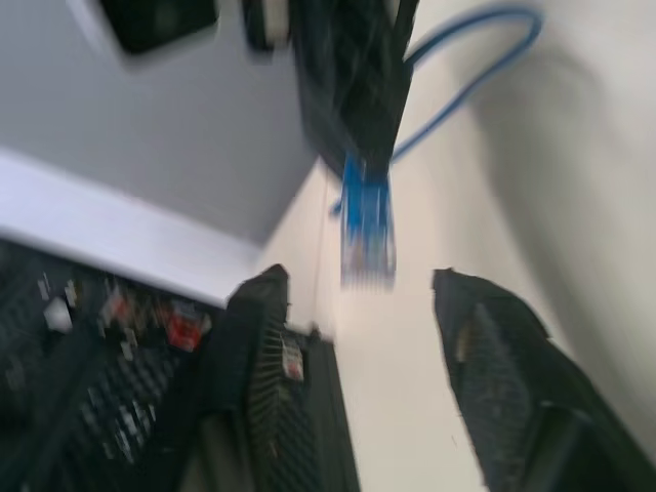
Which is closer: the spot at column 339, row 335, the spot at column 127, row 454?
the spot at column 127, row 454

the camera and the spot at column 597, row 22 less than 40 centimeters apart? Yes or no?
yes

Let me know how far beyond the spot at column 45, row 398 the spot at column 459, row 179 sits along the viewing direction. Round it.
5 centimeters

